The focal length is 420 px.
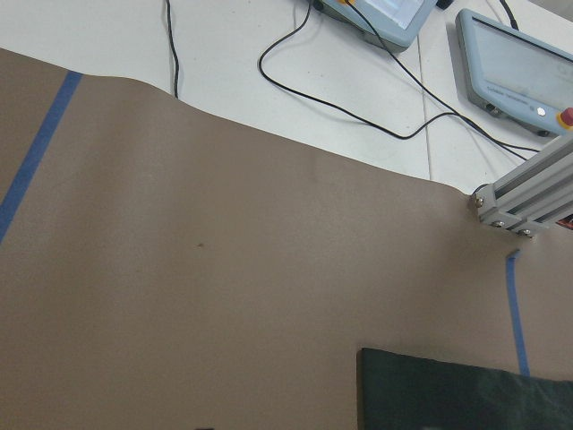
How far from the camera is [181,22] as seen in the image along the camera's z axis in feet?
1.740

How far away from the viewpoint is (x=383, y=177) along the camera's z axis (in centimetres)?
38.1

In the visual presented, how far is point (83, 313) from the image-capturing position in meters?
0.247

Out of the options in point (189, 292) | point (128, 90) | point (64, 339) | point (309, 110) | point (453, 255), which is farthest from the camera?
point (309, 110)

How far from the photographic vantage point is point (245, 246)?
0.995ft

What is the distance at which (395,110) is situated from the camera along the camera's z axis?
59.7 cm

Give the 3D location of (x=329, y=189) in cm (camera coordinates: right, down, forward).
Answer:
(3.6, -2.4, 35.4)

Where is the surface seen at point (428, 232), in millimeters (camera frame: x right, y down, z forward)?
(126, 13, 371)

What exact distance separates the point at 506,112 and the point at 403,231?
41.3 centimetres

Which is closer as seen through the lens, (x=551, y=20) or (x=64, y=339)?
(x=64, y=339)

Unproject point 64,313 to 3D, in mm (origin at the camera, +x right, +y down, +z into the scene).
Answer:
(-130, 56, 244)

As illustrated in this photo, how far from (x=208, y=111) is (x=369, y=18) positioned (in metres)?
0.313

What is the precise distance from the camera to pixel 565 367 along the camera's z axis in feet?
1.175

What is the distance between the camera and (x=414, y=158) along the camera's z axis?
56.8cm

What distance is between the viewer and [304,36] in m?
0.601

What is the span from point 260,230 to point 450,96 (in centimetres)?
48.6

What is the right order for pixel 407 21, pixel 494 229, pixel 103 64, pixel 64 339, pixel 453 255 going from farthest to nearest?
pixel 407 21 → pixel 103 64 → pixel 494 229 → pixel 453 255 → pixel 64 339

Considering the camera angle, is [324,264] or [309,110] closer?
[324,264]

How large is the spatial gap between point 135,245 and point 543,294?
36.1cm

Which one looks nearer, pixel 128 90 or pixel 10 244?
pixel 10 244

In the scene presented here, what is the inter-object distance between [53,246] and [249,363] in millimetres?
143

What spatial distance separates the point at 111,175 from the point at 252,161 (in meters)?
0.107

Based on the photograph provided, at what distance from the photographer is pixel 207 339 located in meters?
0.266
